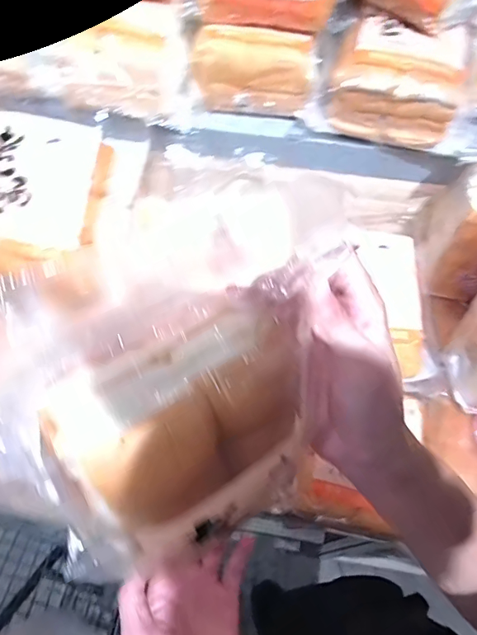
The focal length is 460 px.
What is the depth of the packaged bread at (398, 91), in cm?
53.7
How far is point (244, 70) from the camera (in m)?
0.51
